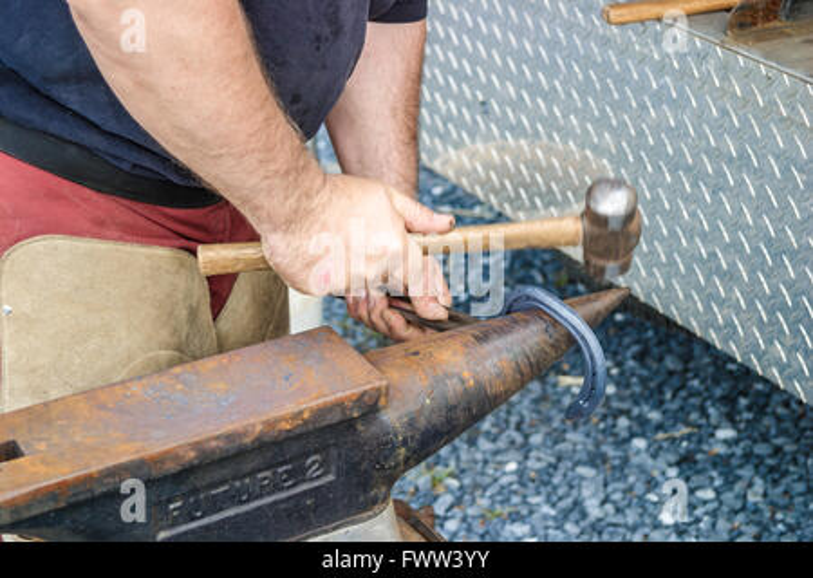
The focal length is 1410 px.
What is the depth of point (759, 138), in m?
1.37
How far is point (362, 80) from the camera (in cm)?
136.1
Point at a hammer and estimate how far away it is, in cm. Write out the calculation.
Position in the image: (541, 233)
Opposite edges: (197, 259), (638, 226)
Size in the image = √((638 − 197)² + (259 − 226)²) = 442 px
Real size ≈ 36.5 cm
Distance = focal length × real size ÷ size in the image = 1410 × 36.5 ÷ 442 = 116.4 cm
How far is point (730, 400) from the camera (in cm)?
178.1
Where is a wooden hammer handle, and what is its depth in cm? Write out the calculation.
Position in the image: (429, 244)
Opposite edges: (197, 262), (580, 230)
Size in the image = √((580 − 197)² + (262 − 230)²) = 384 px
Real size ≈ 32.4 cm
Distance = focal length × real size ÷ size in the image = 1410 × 32.4 ÷ 384 = 119.0 cm
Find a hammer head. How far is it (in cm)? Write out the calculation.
Position in the image: (609, 228)
Opposite edges: (606, 277), (615, 179)
Size in the image = √((615 − 606)² + (277 − 179)²) = 98 px
Real size ≈ 8.0 cm
Distance = focal length × real size ÷ size in the image = 1410 × 8.0 ÷ 98 = 115.1 cm
